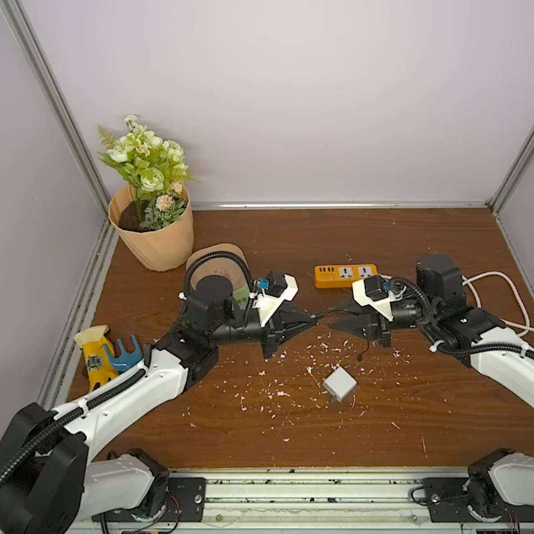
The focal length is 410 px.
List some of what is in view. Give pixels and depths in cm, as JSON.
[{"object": "white USB charger adapter", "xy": [340, 384], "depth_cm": 86.6}, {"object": "peach flower pot", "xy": [170, 248], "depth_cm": 98.8}, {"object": "artificial green white flowers", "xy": [156, 171], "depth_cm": 92.7}]
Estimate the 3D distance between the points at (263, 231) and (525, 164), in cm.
74.0
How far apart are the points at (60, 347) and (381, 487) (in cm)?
79.7
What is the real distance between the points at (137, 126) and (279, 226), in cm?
46.7
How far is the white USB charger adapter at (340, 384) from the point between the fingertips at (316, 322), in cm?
22.2
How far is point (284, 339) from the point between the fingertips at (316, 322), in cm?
6.5
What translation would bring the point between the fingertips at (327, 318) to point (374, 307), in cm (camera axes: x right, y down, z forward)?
6.4, -3.3, -7.9
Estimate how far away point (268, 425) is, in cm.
83.7
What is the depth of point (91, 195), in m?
1.194
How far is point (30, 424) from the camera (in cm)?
43.6
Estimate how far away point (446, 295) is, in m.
0.622
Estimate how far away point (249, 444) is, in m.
0.817
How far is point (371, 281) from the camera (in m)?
0.625
